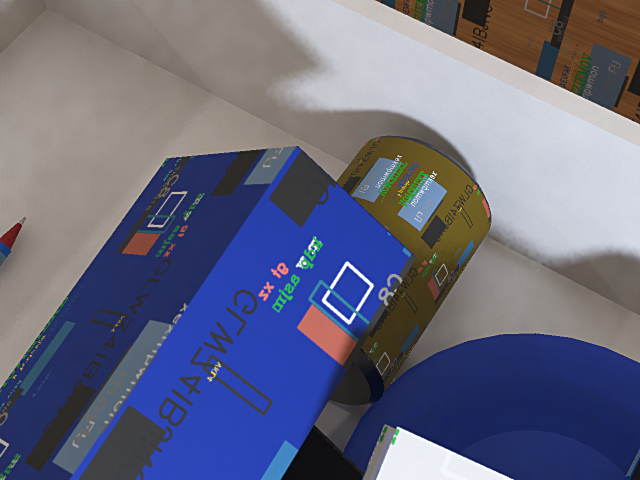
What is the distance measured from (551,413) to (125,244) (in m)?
0.214

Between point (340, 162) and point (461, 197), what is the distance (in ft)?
0.356

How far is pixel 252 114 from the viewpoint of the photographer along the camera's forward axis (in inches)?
23.94

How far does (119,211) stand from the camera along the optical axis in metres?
0.574

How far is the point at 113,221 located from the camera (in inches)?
22.48

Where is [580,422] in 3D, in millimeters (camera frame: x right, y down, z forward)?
(121, 85, 509)

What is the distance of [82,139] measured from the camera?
1.962ft

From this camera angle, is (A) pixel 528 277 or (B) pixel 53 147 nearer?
(A) pixel 528 277

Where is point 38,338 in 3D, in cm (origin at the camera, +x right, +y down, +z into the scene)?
(-11.2, 3.9, 43.9)

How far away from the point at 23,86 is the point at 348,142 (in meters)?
0.189

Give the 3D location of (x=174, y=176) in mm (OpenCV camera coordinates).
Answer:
(-59, -26, 447)

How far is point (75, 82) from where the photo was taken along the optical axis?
2.029ft

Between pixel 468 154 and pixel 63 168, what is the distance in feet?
0.713

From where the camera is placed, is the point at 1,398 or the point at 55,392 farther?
the point at 1,398

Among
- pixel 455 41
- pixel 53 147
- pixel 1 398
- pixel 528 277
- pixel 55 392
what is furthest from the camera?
pixel 53 147

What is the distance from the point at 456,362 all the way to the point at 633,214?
0.104 m

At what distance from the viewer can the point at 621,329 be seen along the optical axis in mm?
543

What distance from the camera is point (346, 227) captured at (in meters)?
0.390

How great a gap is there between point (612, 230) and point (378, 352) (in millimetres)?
129

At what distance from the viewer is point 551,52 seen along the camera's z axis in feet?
2.982

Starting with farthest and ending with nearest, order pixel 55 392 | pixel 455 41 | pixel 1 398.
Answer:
pixel 455 41, pixel 1 398, pixel 55 392

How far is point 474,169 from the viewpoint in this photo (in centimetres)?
53.2

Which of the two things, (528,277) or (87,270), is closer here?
(87,270)
